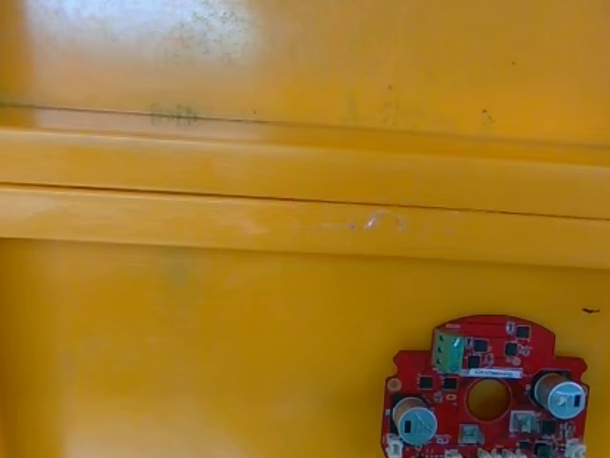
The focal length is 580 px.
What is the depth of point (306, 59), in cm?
21.4
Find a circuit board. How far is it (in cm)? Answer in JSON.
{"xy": [486, 414], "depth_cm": 25.8}
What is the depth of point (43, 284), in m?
0.23
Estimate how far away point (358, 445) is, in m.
0.27
